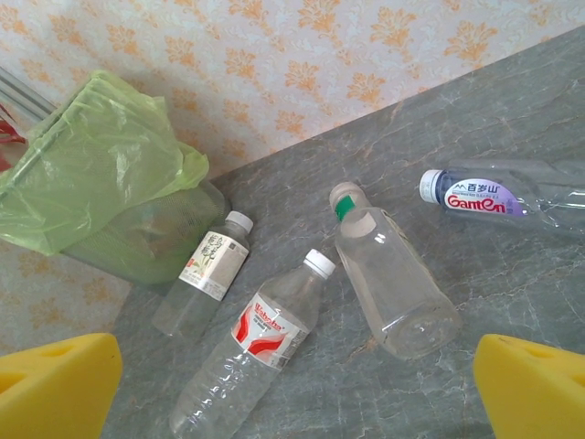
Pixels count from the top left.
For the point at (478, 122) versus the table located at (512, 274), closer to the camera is the table located at (512, 274).
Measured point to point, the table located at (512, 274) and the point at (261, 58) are 42.2 centimeters apart.
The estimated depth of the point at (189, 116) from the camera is 64.5 centimeters.
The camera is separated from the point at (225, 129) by 65.0 centimeters.
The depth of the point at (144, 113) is 47.2 centimeters.
